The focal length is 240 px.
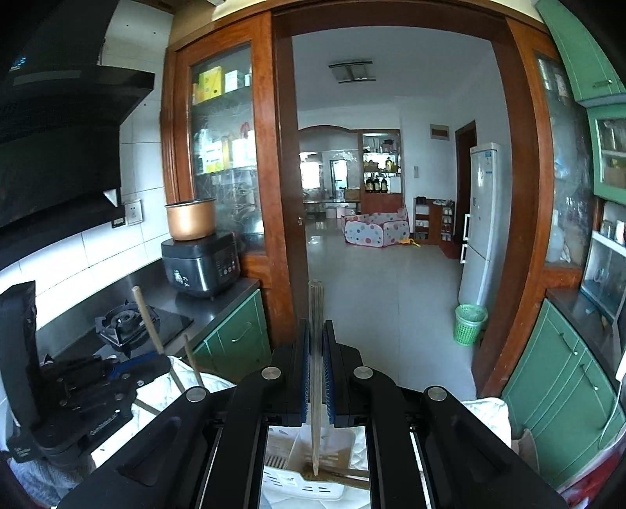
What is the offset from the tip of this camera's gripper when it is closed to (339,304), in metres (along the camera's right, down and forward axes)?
(0.265, 0.320, 2.147)

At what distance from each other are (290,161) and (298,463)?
1046 millimetres

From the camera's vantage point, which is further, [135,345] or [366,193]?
[366,193]

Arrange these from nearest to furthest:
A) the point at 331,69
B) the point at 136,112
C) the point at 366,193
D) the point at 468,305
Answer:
the point at 136,112 < the point at 468,305 < the point at 331,69 < the point at 366,193

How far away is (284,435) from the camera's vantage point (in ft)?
0.79

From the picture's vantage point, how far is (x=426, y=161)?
138.40 inches

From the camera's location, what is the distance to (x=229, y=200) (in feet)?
3.42

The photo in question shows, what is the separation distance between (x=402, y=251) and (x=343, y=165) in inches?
87.34

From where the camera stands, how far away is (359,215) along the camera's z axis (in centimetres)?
418.2

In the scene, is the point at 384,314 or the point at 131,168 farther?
the point at 384,314

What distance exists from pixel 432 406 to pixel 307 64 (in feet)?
10.78

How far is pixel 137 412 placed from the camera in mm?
339

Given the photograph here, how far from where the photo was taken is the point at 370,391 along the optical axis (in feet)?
0.23

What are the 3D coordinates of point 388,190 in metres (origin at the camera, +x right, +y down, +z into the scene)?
(1.482, -1.475, 4.355)

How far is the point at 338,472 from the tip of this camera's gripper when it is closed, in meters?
0.20

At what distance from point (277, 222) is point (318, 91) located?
136.71 inches

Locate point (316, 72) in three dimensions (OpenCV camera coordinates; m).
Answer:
(0.064, -2.559, 2.426)

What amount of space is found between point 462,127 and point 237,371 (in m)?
4.07

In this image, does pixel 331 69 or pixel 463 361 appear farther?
pixel 331 69

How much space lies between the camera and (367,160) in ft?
14.26

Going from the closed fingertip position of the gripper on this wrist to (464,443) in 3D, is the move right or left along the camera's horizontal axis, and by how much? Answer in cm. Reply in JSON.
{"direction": "right", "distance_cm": 4.3}

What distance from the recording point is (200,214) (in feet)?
2.67

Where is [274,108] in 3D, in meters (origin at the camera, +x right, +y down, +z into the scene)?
(-0.148, -0.620, 0.790)

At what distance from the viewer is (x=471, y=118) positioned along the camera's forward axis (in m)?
2.28

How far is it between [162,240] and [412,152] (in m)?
4.00

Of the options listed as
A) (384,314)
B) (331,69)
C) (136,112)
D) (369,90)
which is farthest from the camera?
(369,90)

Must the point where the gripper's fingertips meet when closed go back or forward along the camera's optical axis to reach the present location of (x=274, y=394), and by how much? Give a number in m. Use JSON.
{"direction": "back", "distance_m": 0.057}
